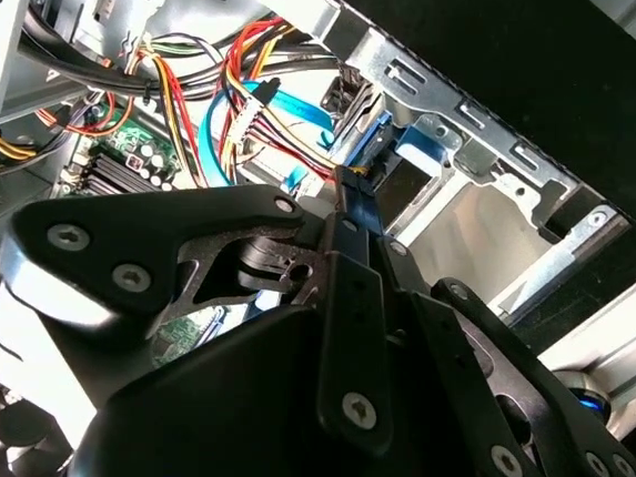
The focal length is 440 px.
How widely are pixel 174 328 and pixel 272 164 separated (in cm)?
18.4

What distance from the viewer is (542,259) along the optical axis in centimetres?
15.4

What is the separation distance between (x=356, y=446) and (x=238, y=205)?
0.06 m

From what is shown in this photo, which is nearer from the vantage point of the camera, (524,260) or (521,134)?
(521,134)

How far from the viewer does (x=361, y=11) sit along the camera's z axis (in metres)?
0.12

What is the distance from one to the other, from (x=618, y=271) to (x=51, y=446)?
15.11 inches

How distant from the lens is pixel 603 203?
14.0 cm

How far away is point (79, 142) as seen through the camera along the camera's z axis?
0.31 meters

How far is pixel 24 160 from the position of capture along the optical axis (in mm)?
311

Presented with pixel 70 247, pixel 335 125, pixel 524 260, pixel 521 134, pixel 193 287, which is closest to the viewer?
pixel 70 247

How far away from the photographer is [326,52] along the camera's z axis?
0.22 meters

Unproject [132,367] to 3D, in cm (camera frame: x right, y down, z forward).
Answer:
(-3.0, 2.1, 7.2)

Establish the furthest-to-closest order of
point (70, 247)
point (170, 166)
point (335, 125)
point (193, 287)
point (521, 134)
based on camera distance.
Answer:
point (170, 166)
point (335, 125)
point (521, 134)
point (193, 287)
point (70, 247)

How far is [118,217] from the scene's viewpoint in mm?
83

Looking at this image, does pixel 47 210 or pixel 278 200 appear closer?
pixel 47 210

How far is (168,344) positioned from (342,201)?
327 millimetres

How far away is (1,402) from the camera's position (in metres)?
0.34

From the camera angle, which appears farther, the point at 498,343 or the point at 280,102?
the point at 280,102

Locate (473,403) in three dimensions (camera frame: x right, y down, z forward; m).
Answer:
(0.027, 0.029, 0.077)

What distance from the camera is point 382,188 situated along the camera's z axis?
16.4cm

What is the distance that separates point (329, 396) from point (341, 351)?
11 millimetres

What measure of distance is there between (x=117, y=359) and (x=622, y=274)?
153 mm

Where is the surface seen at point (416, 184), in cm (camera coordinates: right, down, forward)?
(3.6, -2.0, 16.1)
